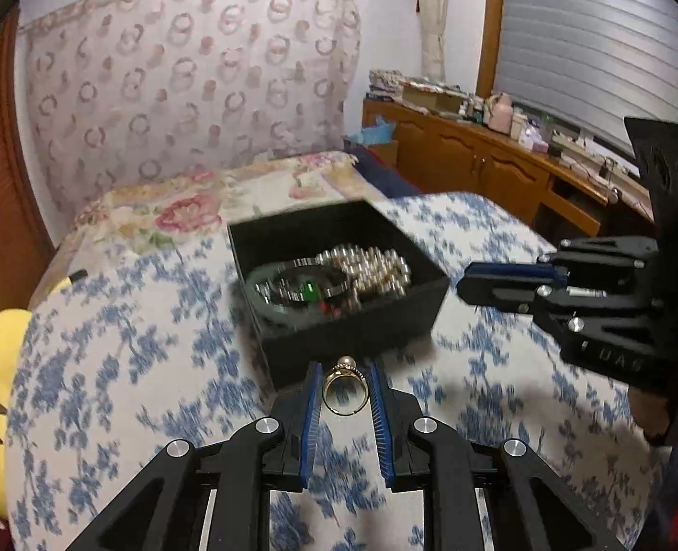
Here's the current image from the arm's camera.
Input: At what distance from the camera does the wooden sideboard at (481, 157) appear? Measure in centimetres. Round it.
Output: 130 cm
Input: Can you estimate how far the pearl at (341, 392) is from the black box at (356, 339)? Measure in centimetres. Round it.
Output: 4 cm
Input: Tell me the distance between the camera and the black box at (356, 339). Measure in centimetres. Round it.
Output: 18 cm
Input: how much behind the pearl at (341, 392) is the point at (260, 67)
Measure in centimetres. Round it.
Output: 135 cm
